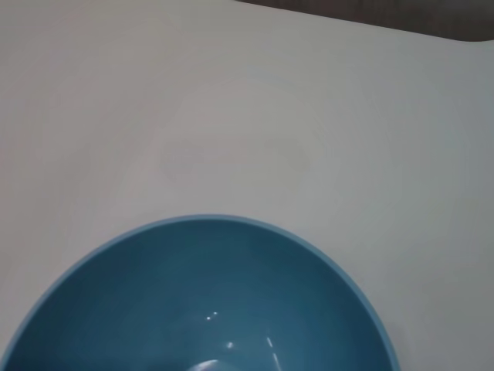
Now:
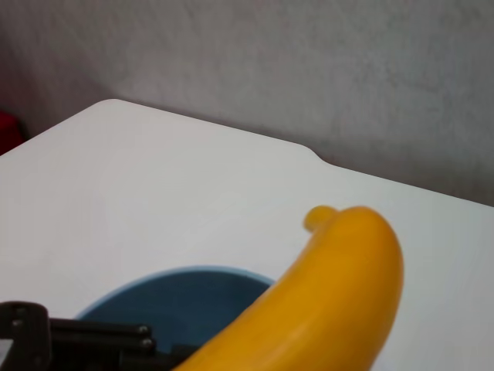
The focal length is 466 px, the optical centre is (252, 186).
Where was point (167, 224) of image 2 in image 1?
out of view
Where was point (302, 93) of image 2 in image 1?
out of view
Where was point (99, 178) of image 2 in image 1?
out of view
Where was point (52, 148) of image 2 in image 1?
out of view
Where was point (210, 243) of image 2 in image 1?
[0, 82]
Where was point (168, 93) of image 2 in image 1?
out of view
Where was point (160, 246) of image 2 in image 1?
out of view
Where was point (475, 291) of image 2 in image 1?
[283, 99]
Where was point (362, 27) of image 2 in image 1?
out of view
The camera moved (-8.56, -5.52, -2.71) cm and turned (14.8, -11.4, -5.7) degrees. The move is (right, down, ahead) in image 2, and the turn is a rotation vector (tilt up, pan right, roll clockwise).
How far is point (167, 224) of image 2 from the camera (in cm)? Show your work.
Match in image 1: out of view, so can't triangulate
Depth ~ 52.7 cm
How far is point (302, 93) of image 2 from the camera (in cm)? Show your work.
Match in image 1: out of view, so can't triangulate
Depth ~ 58.8 cm
